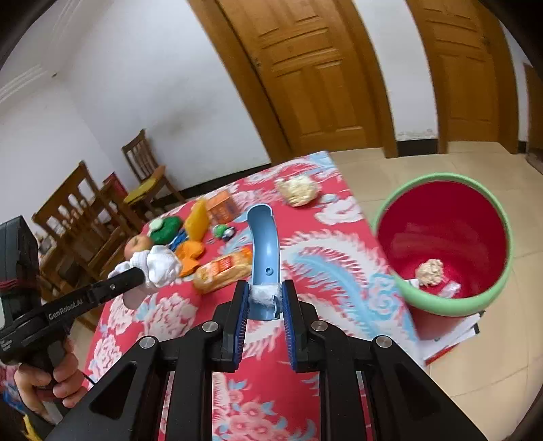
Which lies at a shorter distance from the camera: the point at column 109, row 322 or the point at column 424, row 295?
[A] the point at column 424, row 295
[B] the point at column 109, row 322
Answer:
[A]
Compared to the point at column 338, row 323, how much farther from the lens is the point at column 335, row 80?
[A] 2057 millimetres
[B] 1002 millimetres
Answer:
[B]
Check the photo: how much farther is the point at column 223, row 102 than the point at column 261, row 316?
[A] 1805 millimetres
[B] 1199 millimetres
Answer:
[B]
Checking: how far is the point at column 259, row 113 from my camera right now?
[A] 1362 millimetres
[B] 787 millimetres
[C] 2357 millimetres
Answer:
[A]
